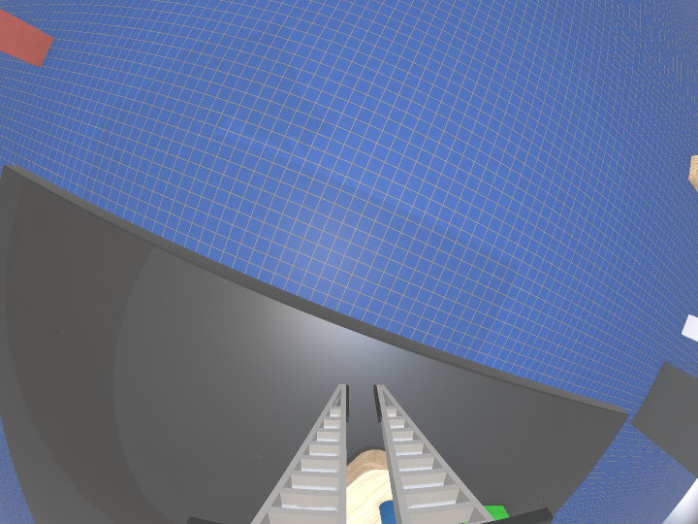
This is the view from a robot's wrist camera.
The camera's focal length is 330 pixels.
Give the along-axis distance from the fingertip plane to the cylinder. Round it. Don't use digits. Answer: seven centimetres
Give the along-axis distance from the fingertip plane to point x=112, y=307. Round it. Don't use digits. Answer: seven centimetres
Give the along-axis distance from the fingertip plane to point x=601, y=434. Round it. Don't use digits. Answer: ten centimetres
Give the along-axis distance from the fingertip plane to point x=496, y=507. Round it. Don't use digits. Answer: nine centimetres
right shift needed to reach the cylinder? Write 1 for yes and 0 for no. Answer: 1
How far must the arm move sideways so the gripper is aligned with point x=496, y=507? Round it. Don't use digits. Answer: right by eighteen centimetres
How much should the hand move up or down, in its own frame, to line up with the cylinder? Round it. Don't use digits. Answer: down by twenty centimetres
